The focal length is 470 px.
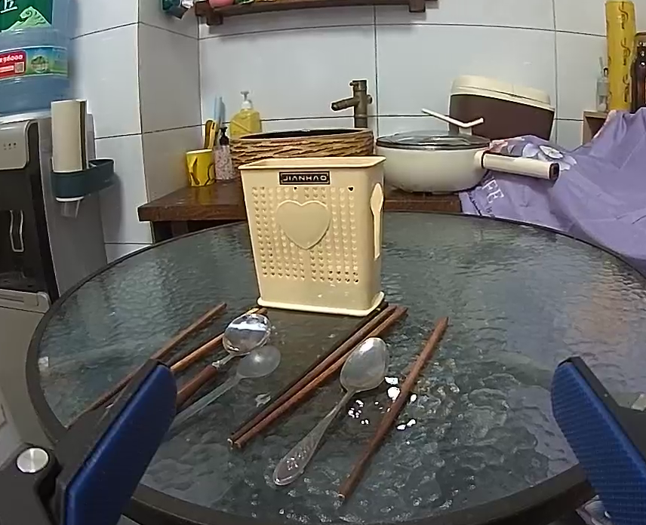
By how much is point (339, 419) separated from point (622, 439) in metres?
0.265

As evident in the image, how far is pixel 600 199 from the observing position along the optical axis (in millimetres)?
843

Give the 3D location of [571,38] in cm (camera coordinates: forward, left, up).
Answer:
(123.6, -81.0, 72.8)

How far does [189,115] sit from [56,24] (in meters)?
0.555

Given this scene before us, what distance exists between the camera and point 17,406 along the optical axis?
3.755ft

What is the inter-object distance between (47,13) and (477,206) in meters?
1.163

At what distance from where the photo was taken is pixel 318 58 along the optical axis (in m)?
1.387

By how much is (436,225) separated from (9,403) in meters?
1.325

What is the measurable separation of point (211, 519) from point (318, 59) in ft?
4.613

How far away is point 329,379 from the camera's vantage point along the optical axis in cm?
37.2

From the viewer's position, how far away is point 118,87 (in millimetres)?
1097

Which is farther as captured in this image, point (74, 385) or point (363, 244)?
point (363, 244)

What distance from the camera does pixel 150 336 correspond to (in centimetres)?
45.8

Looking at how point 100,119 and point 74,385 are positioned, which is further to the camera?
point 100,119

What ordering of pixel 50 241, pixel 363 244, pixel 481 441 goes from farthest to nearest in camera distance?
pixel 50 241 > pixel 363 244 > pixel 481 441

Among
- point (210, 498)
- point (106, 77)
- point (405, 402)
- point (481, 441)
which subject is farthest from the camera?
point (106, 77)

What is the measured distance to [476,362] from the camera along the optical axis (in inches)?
14.87

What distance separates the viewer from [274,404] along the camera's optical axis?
0.335 metres

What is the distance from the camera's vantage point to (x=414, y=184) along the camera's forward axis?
3.448ft

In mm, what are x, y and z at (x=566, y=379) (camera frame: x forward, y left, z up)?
(100, -59, -30)

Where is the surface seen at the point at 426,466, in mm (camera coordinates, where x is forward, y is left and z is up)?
(268, -62, -130)

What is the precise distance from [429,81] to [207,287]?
3.583 ft

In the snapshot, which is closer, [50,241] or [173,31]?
[50,241]
